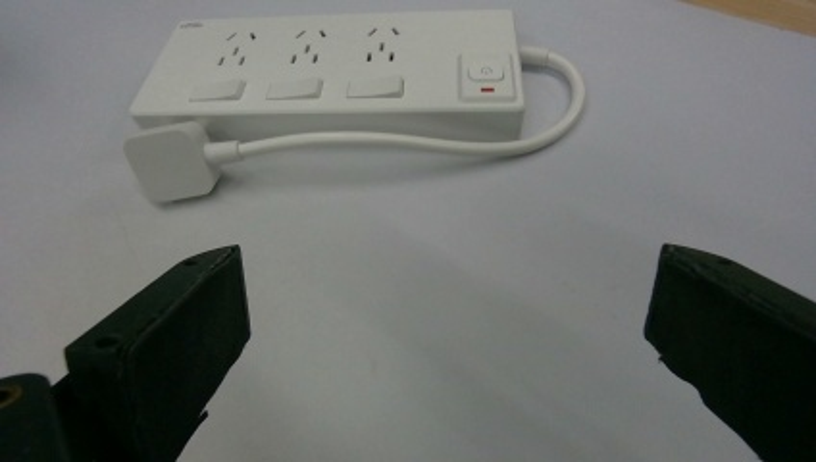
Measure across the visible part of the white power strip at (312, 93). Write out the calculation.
Real size: about 24.6 cm
Edges: (132, 117), (564, 60)
Apparent size = sqrt((564 - 132)^2 + (117 - 60)^2) = 436 px
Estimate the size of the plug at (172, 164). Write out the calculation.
Real size: about 3.6 cm
Edges: (161, 127), (183, 197)
Apparent size = sqrt((183 - 161)^2 + (197 - 127)^2) = 73 px
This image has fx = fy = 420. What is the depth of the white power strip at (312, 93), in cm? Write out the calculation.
Distance from the camera = focal length * real size / apparent size = 420 * 24.6 / 436 = 23.7 cm
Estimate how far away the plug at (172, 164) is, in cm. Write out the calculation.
Distance from the camera = focal length * real size / apparent size = 420 * 3.6 / 73 = 20.7 cm
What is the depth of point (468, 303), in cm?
18.4
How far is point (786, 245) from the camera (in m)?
0.187
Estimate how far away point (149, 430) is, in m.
0.062
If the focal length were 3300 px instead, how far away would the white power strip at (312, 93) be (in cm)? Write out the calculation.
Distance from the camera = focal length * real size / apparent size = 3300 * 24.6 / 436 = 186.2 cm
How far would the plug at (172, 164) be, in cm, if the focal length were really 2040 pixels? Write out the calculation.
Distance from the camera = focal length * real size / apparent size = 2040 * 3.6 / 73 = 100.6 cm
